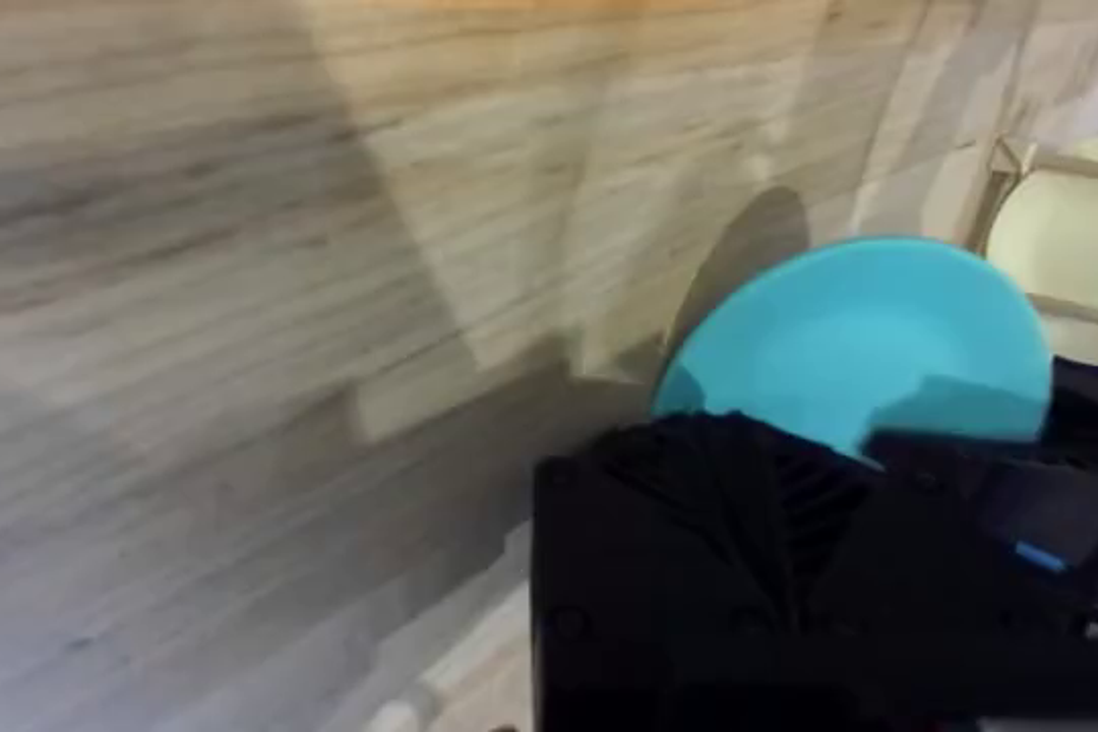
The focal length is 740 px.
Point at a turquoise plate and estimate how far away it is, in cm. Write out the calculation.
Position in the image: (861, 346)
Edge pixels: (680, 347), (1048, 347)
Size in the image = 1048 − 680 = 368 px
True size ≈ 10.2 cm
Depth = focal length × true size / size in the image = 740 × 10.2 / 368 = 20.5 cm
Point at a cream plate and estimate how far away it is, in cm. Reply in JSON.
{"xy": [1094, 242], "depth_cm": 36.6}
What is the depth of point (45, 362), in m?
0.09
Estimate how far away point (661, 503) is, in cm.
15.5
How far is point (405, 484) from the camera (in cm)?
14.4
